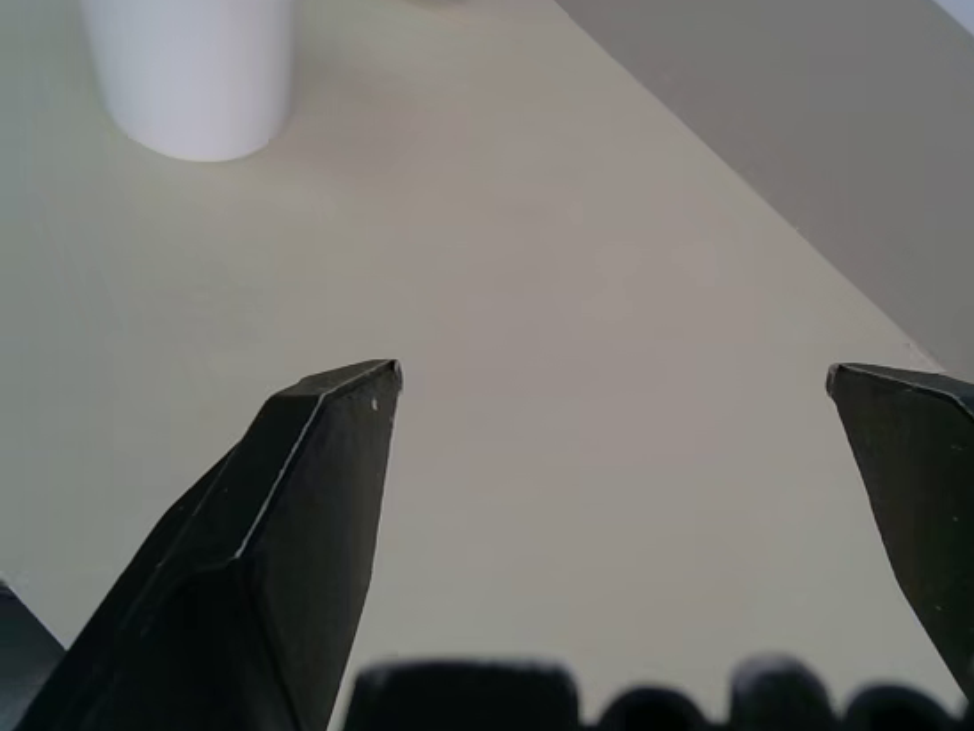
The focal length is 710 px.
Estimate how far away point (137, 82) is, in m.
0.28
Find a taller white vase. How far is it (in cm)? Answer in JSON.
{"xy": [219, 91], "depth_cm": 28.4}
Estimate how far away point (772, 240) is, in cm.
44.1
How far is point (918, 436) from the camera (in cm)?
8.2
